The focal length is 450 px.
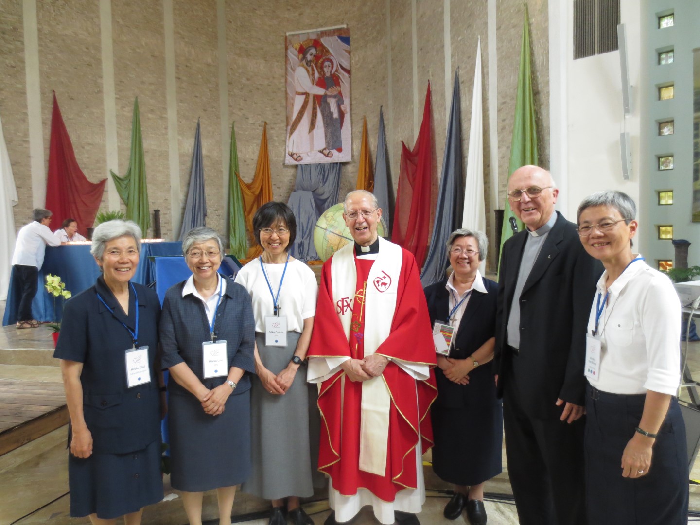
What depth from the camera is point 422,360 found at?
2.27 metres

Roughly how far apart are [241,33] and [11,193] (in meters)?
7.43

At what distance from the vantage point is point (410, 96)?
1051cm

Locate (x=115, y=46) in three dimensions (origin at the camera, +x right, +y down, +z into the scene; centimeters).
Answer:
(-544, -501, 1046)

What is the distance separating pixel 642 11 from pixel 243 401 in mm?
5458

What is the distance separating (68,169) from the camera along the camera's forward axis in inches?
370

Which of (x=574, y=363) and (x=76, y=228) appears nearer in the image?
(x=574, y=363)

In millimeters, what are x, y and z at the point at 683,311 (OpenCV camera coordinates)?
(2139, 317, 2893)

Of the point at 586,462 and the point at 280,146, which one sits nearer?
the point at 586,462

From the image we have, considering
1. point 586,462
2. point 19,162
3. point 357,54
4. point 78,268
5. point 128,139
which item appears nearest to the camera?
point 586,462

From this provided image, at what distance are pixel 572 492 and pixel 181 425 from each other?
5.63 ft

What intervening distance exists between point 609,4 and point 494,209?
3.16m

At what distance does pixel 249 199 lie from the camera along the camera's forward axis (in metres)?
12.7

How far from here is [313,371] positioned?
2.31 metres

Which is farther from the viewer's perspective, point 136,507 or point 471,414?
point 471,414

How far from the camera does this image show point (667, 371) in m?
1.37

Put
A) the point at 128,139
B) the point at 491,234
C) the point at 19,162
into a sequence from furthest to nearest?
1. the point at 128,139
2. the point at 19,162
3. the point at 491,234

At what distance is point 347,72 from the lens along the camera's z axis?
41.3 feet

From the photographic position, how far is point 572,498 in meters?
1.87

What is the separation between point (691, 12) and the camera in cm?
518

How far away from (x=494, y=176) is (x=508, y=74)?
1479mm

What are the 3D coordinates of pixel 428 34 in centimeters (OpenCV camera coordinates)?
(164, -480, 948)

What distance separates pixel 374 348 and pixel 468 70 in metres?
6.97
